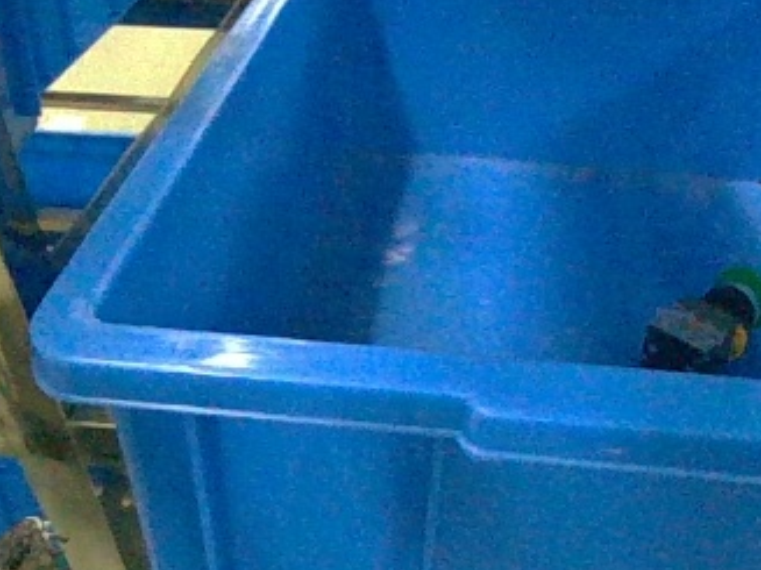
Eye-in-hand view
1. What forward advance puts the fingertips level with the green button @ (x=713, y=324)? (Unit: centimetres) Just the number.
35.1
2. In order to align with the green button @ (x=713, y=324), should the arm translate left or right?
right
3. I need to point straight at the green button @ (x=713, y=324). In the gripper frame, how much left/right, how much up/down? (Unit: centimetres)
right 17.1, down 16.3
